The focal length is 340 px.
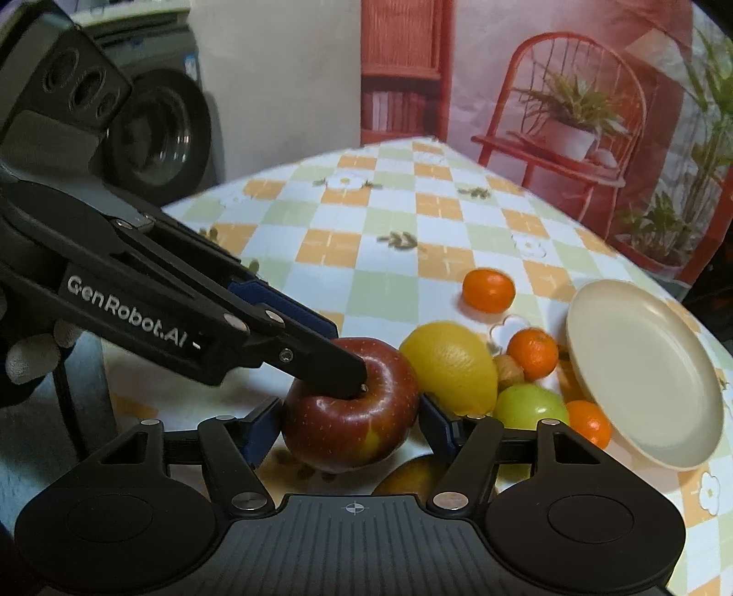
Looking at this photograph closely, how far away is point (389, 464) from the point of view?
0.597 feet

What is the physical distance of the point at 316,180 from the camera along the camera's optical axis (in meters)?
0.424

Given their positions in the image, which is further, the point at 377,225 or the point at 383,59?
the point at 383,59

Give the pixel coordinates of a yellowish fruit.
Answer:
(412,477)

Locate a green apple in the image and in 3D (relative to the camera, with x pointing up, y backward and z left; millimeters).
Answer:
[529, 406], at (-46, -162, -97)

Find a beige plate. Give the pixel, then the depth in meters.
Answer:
(642, 367), 0.216 meters

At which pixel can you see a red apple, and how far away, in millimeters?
[353,431], 119 millimeters

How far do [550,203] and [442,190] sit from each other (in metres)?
0.577

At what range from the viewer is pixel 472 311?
266 mm

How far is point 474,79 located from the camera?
23.82 inches

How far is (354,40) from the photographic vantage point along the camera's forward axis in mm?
808

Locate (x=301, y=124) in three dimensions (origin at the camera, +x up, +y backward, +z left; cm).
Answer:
(69.8, -106.8, 17.3)

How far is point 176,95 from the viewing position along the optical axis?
0.853 metres

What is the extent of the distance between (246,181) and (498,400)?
1.351 ft

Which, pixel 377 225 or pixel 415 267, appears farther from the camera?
pixel 377 225

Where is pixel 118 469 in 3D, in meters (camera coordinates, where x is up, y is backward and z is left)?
(-0.033, -0.058, 0.051)

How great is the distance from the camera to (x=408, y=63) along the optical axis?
611mm

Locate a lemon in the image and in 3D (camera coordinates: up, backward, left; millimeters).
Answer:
[451, 367], at (-24, -171, -52)

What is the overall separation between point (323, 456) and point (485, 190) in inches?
16.87

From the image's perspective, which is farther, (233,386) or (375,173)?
(375,173)

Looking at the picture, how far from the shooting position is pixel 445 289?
0.282 m

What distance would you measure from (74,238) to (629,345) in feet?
1.191

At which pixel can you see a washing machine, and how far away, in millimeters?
(156, 133), 930 millimeters
